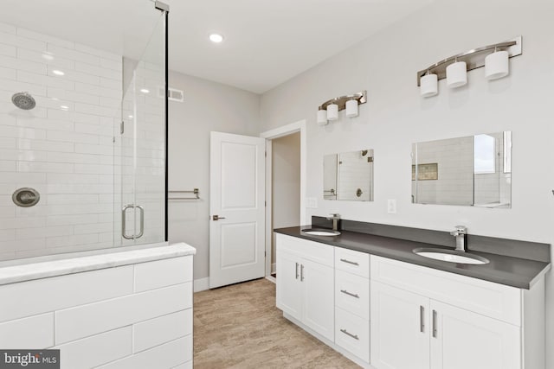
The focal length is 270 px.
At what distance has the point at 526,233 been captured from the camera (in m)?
1.56

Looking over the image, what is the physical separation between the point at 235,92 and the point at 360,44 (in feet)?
5.93

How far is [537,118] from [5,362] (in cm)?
267

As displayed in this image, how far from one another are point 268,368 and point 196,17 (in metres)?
2.73

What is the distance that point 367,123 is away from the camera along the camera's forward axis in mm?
2477

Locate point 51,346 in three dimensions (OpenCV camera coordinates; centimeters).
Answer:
(-82, 59, 100)

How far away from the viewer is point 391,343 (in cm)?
169

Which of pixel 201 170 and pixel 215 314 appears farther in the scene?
pixel 201 170

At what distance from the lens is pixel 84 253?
3.80 ft

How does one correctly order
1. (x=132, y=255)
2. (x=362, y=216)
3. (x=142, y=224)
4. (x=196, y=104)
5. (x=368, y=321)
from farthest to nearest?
(x=196, y=104), (x=362, y=216), (x=368, y=321), (x=142, y=224), (x=132, y=255)

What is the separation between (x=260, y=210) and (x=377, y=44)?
2394mm

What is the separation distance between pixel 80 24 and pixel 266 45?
5.09 ft

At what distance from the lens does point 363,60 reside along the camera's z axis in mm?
2527

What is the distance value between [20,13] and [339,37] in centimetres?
223

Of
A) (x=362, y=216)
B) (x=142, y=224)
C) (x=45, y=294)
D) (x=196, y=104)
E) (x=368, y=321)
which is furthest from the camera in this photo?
(x=196, y=104)

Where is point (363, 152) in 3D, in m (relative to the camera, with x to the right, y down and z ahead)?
(0.79, -0.29, 2.51)

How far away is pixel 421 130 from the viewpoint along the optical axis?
6.80 ft

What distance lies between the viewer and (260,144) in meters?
3.80

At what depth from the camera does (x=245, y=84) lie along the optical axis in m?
3.62

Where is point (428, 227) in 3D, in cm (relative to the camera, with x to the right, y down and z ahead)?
(112, 32, 201)

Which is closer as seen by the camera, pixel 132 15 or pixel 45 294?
pixel 45 294

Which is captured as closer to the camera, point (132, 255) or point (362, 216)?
point (132, 255)

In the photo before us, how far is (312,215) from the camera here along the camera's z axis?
3.03 meters
